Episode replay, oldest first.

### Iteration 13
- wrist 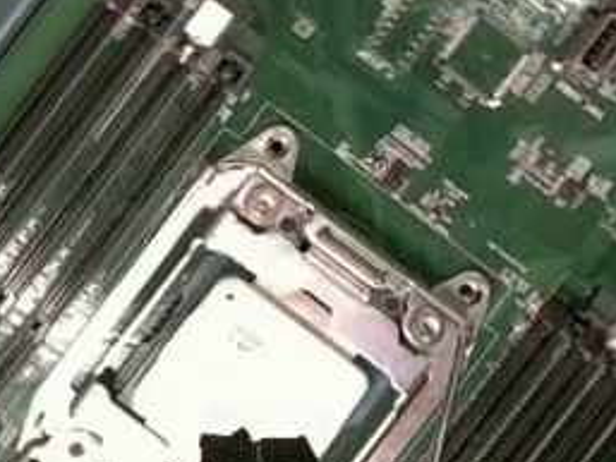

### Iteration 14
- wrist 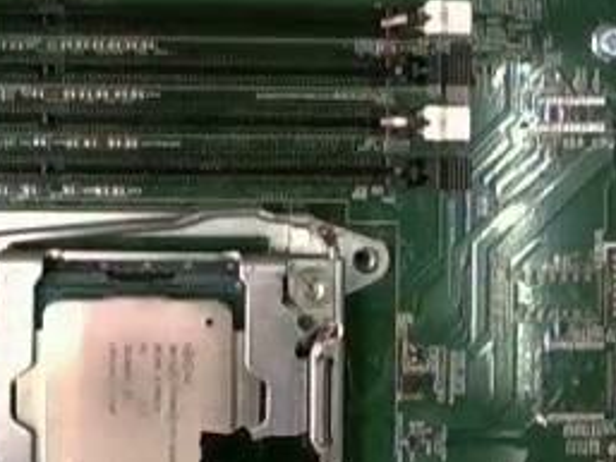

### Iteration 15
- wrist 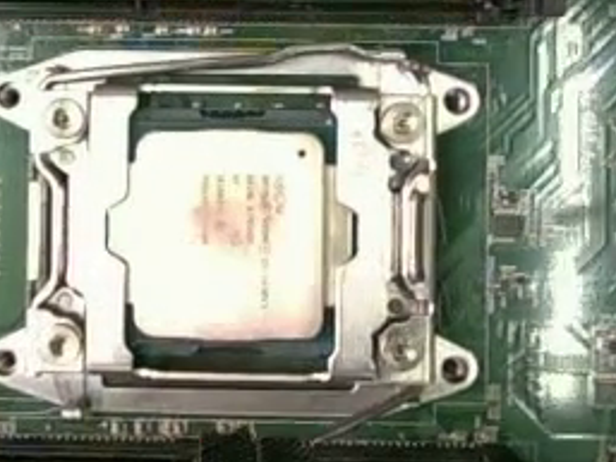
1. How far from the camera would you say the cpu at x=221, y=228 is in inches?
Around 7.6 inches
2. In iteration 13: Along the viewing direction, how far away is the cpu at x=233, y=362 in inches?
Around 8.6 inches
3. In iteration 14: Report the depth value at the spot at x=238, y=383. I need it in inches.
Around 7.7 inches
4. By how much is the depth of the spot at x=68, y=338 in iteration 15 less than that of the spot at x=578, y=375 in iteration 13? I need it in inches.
1.4 inches
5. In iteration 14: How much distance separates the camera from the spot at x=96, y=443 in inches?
Around 7.6 inches
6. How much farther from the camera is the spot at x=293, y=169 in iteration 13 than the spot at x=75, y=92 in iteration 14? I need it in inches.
1.1 inches
